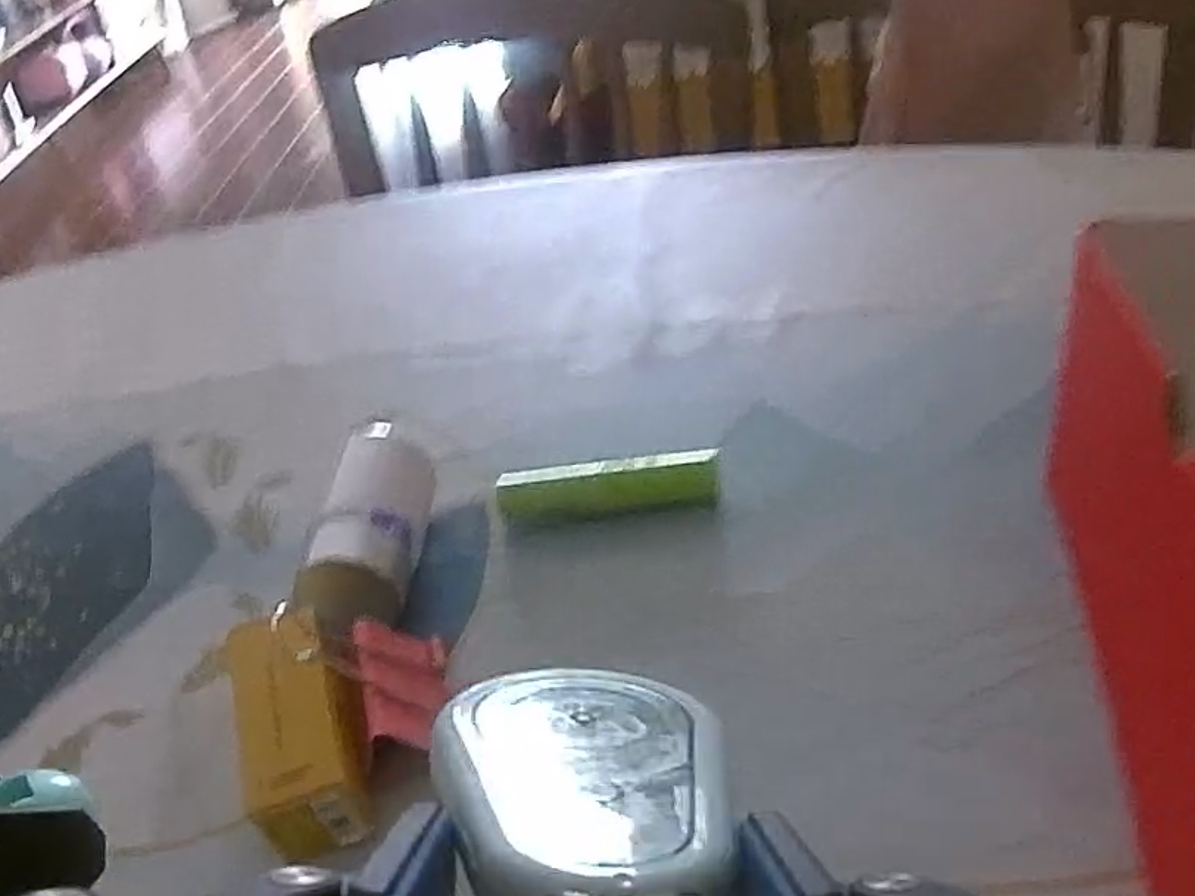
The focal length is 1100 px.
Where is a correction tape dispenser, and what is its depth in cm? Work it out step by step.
Position in the image: (586, 793)
Opposite edges: (470, 878), (734, 844)
Apparent size = √((734 - 470)² + (878 - 844)²) = 266 px
Actual size ≈ 3.1 cm
Distance = focal length · actual size / apparent size = 1100 · 3.1 / 266 = 12.8 cm
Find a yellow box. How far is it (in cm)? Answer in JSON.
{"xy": [299, 749], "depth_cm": 29.0}
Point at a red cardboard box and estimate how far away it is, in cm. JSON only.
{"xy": [1166, 574], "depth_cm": 24.2}
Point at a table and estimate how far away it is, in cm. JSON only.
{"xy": [768, 281], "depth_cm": 48.6}
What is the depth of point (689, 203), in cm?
55.3
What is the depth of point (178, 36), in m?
3.851
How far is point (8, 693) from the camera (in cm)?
36.7
